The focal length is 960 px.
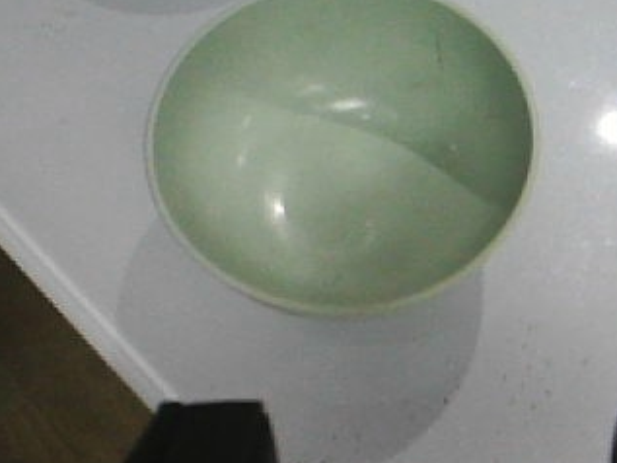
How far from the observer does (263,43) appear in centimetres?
35.5

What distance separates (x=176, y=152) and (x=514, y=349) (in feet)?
0.465

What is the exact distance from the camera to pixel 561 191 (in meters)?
0.377

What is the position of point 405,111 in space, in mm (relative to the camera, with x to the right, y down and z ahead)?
(38, -47, 373)

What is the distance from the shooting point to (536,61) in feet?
1.328

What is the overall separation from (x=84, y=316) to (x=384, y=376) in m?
0.115

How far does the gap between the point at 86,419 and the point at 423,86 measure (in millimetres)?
959

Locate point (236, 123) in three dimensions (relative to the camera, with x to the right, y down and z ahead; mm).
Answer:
(-26, -40, 362)

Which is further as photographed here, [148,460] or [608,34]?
[608,34]

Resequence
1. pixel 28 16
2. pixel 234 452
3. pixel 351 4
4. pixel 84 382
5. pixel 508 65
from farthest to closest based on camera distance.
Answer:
1. pixel 84 382
2. pixel 28 16
3. pixel 351 4
4. pixel 508 65
5. pixel 234 452

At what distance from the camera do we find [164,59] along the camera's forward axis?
0.418m

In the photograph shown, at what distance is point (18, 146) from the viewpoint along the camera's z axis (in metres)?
0.405

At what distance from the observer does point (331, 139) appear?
14.73 inches

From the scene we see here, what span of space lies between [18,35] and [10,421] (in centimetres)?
90.1

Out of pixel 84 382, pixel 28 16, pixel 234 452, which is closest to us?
pixel 234 452

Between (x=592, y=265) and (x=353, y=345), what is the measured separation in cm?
9.8

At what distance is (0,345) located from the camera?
1.277 meters

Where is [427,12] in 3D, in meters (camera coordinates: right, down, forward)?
(0.043, -0.080, 0.347)

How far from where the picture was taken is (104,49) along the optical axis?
42.3 centimetres

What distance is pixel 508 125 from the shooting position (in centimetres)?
33.3

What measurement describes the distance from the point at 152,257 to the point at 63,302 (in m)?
0.036

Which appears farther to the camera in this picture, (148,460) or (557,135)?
(557,135)
